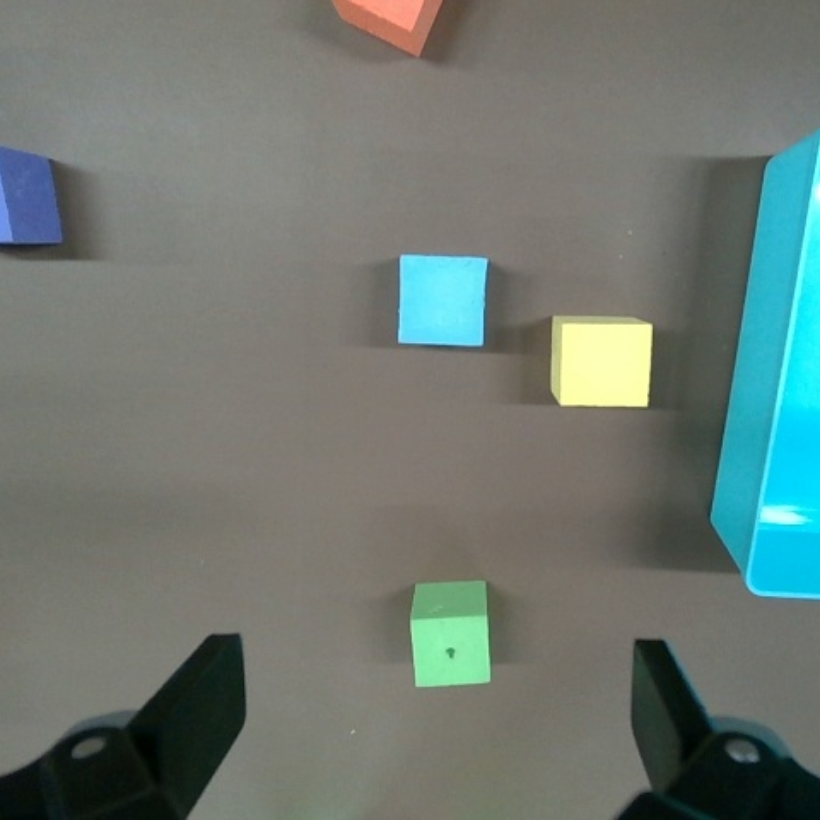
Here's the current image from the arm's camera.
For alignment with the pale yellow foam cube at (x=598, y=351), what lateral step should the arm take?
right by 3.6 in
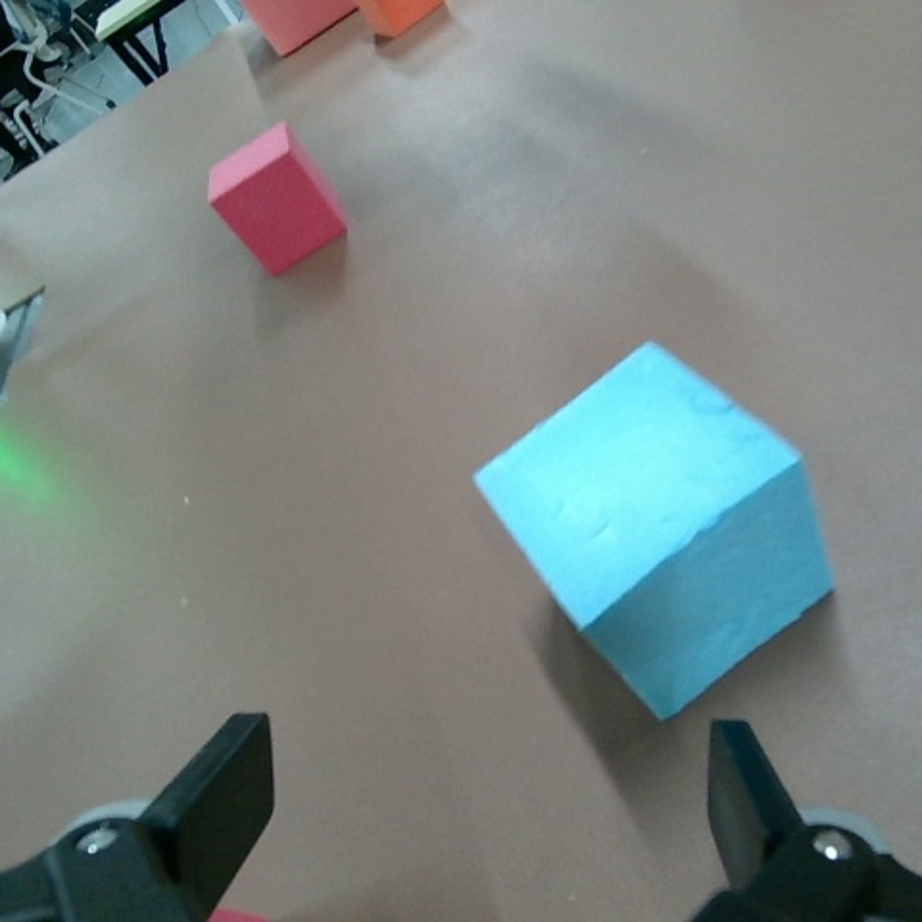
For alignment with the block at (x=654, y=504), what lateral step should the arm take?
right by 1.4 in
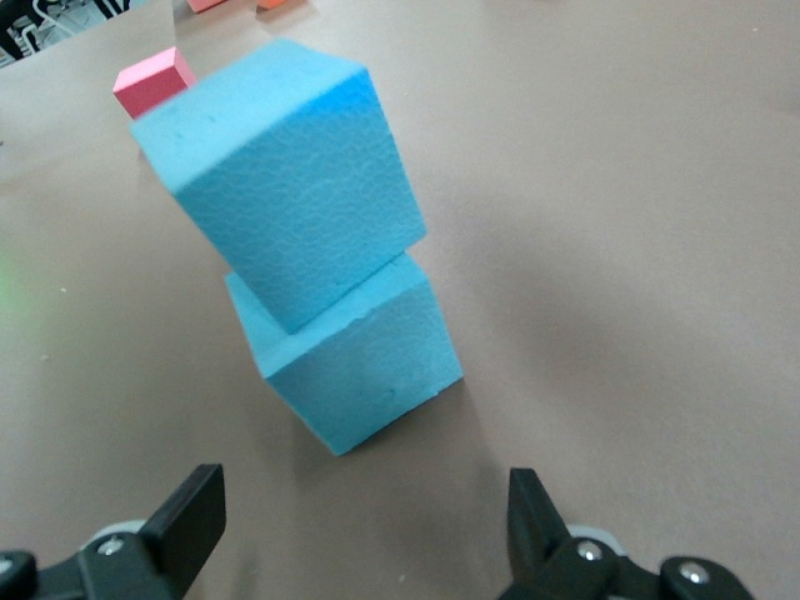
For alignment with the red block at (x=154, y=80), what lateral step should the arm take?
left by 7.9 in
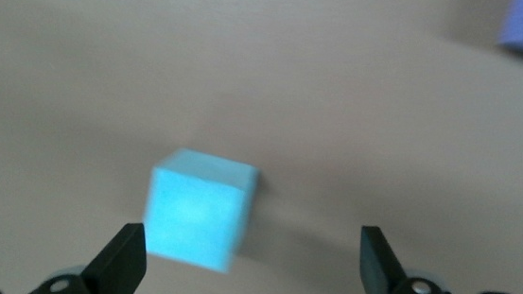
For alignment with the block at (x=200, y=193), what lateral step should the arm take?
left by 1.6 in
